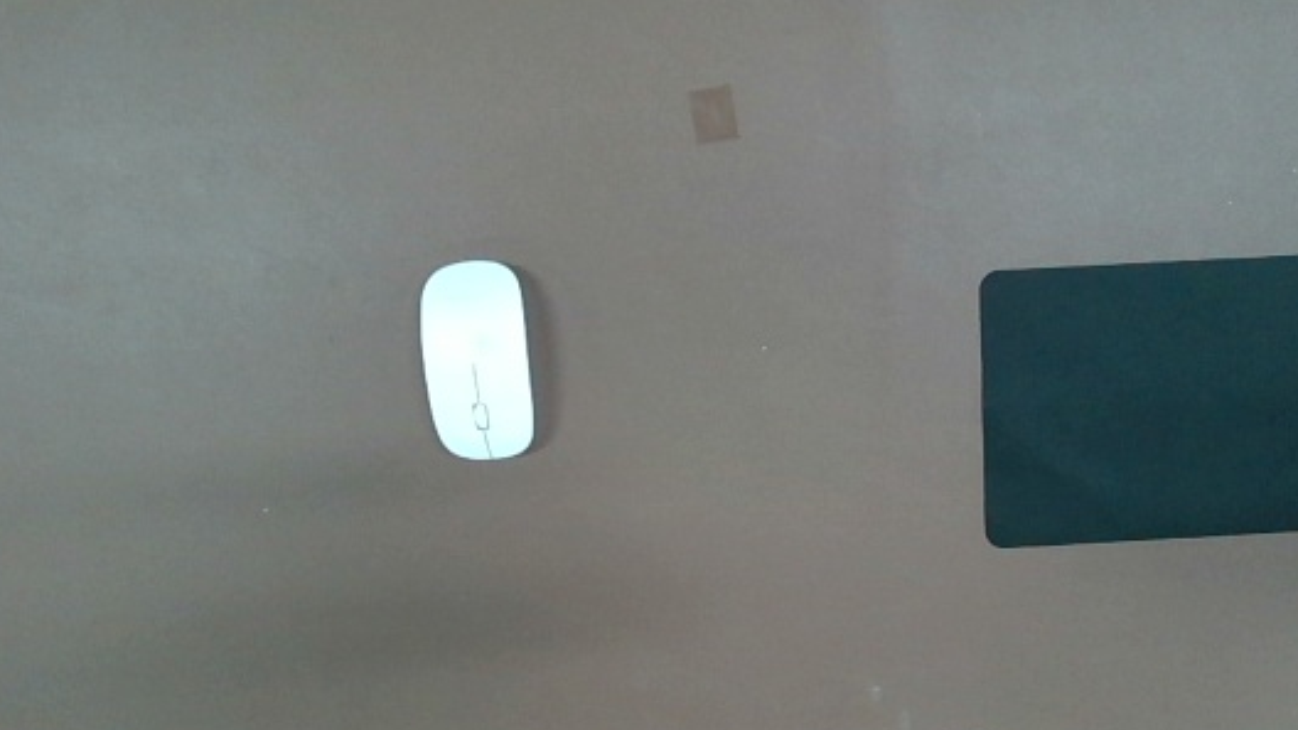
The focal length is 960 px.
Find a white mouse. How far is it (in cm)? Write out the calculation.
Position in the image: (470, 303)
Endpoints: (466, 261), (484, 457)
Size in the image = sqrt((484 - 466)^2 + (457 - 261)^2) = 197 px
Real size ≈ 11.1 cm
Distance = focal length * real size / size in the image = 960 * 11.1 / 197 = 54.1 cm
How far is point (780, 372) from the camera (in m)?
0.55
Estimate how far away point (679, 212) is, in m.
0.53
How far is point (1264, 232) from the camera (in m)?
0.53
